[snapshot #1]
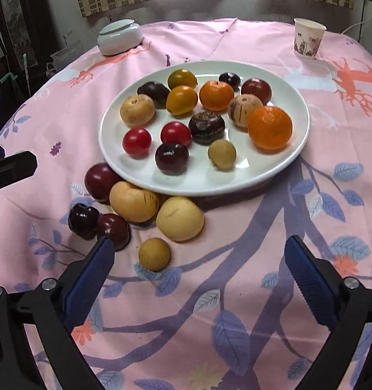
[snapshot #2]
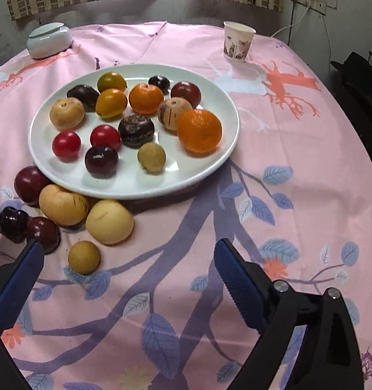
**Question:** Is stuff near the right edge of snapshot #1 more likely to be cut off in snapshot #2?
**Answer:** No

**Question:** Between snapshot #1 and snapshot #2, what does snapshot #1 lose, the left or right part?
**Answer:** Right

